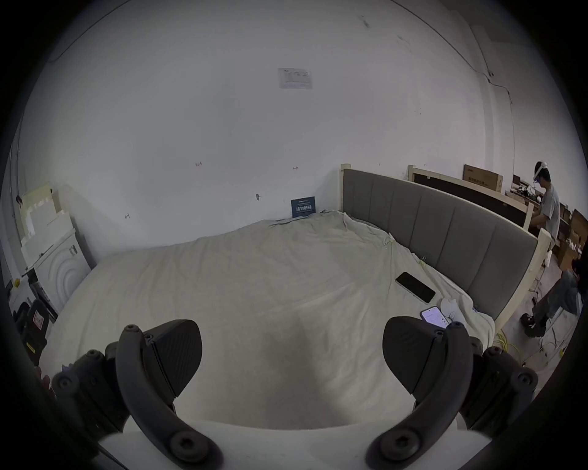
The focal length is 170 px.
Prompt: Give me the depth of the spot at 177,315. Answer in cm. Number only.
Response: 46.5

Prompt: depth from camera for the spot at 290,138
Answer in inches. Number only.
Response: 39.6

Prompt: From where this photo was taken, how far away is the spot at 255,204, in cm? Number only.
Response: 112.1

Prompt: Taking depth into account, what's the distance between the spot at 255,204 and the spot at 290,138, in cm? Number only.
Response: 49.1

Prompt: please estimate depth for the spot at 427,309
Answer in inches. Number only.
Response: 16.1

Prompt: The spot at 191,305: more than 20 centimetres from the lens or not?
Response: yep

